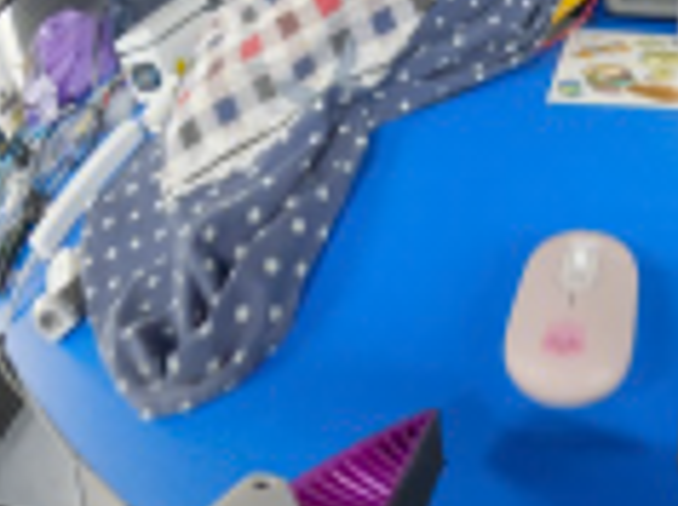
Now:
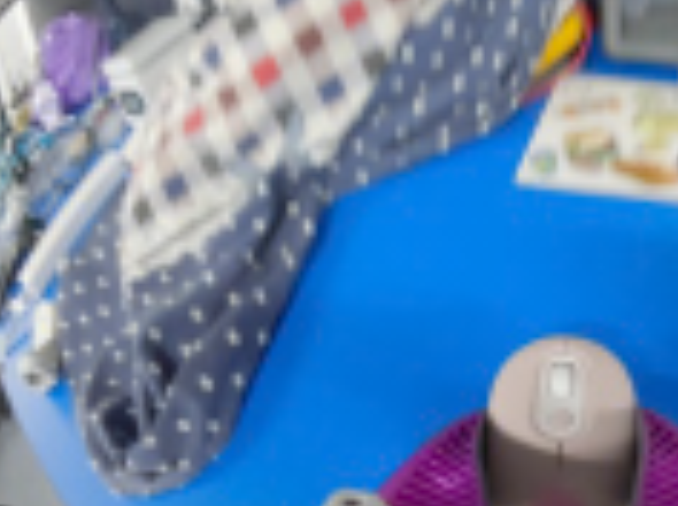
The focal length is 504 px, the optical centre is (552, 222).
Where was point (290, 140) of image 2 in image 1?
[343, 66]
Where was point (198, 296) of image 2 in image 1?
[256, 197]
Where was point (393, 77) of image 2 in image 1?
[436, 15]
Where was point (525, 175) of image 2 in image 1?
[554, 97]
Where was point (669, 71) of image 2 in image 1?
[665, 23]
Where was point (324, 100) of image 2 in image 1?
[376, 31]
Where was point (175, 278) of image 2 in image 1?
[226, 191]
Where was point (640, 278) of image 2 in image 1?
[670, 163]
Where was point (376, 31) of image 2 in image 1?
out of view
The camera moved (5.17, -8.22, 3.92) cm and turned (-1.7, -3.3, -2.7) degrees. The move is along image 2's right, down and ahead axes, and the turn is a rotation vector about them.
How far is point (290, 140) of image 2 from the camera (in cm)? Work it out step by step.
Match in image 1: (343, 66)
Lens distortion: too large to triangulate
Depth by eye ≈ 32.7 cm
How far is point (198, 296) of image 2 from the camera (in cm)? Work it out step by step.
Match in image 1: (256, 197)
Lens distortion: too large to triangulate
Depth by eye ≈ 26.6 cm
